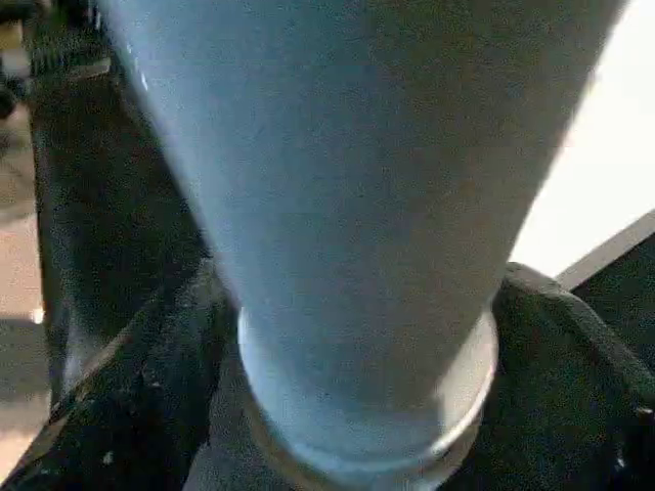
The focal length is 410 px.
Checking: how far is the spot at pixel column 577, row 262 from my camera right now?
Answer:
164 millimetres
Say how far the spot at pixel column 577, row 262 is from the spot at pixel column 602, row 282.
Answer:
12 millimetres
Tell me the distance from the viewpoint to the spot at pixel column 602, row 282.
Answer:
161 millimetres
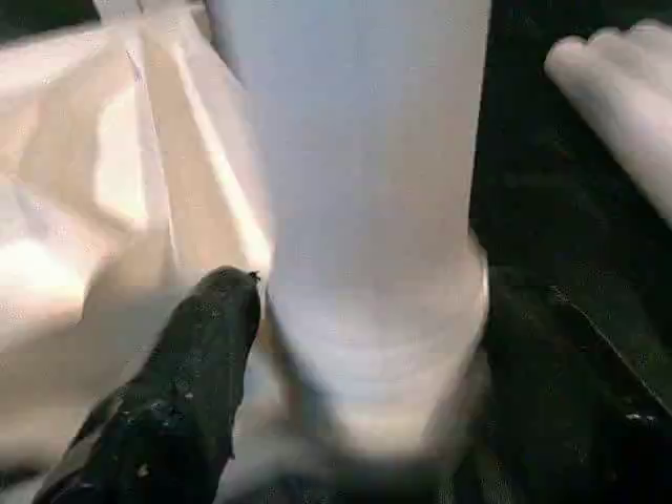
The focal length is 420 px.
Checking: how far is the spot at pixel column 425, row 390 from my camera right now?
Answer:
73 millimetres
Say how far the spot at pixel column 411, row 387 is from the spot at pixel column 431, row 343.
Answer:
9 millimetres
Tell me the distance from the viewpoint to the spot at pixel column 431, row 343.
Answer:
72 millimetres
